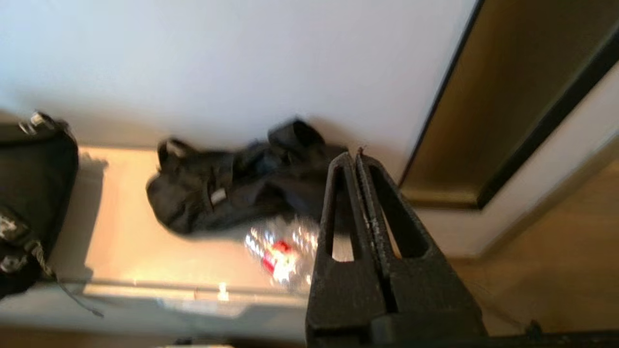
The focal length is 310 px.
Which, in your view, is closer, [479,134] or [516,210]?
[479,134]

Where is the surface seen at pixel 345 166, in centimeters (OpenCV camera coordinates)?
(1.3, -0.4, 11.6)

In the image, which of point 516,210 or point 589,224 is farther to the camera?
point 589,224

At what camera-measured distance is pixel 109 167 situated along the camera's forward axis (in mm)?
780

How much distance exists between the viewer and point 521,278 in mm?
1509

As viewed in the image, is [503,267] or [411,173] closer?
[411,173]

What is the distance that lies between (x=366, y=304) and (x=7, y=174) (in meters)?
0.727

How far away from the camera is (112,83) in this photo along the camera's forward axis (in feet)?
2.128

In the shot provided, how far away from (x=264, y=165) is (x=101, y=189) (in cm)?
41.9

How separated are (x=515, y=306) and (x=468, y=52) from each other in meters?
1.376

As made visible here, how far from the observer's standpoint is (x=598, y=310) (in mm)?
1434

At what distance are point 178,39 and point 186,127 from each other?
0.782ft

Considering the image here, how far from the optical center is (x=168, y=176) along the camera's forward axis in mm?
658

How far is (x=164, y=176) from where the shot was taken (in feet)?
2.160

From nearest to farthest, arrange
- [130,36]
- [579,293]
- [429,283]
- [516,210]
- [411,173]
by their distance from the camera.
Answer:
[429,283], [130,36], [411,173], [516,210], [579,293]

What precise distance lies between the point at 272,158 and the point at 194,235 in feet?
0.802

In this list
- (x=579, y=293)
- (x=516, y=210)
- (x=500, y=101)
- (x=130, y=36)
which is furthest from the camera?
(x=579, y=293)

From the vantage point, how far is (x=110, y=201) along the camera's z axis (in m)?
0.725

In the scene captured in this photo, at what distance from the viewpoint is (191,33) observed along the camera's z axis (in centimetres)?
54.6

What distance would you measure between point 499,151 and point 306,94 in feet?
1.783

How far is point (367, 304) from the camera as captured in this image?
2.77 inches

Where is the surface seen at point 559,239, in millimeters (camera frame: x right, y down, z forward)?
(1297, 326, 1614)

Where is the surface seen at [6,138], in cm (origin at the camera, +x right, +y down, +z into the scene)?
(-57.3, -7.4, 57.7)
